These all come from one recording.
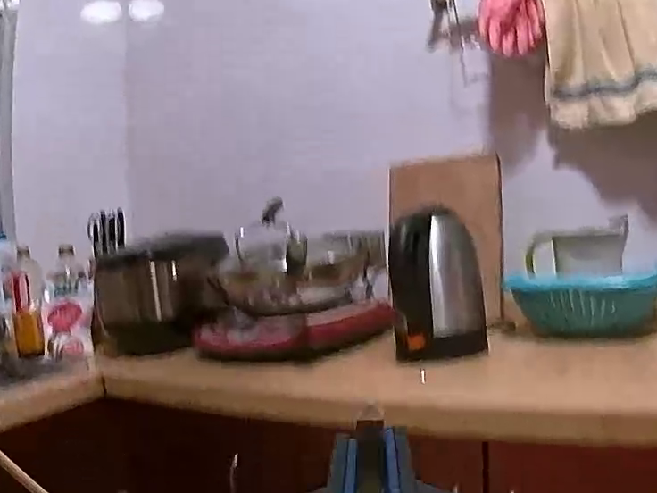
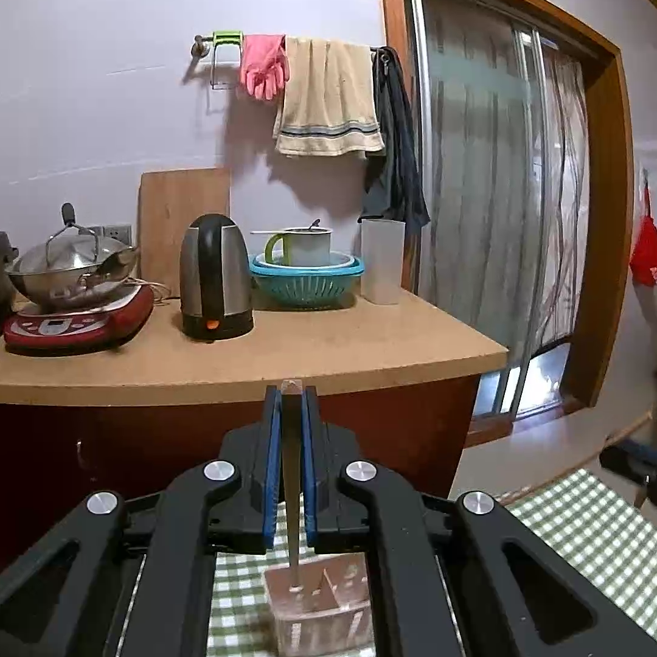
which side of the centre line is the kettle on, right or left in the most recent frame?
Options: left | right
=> left
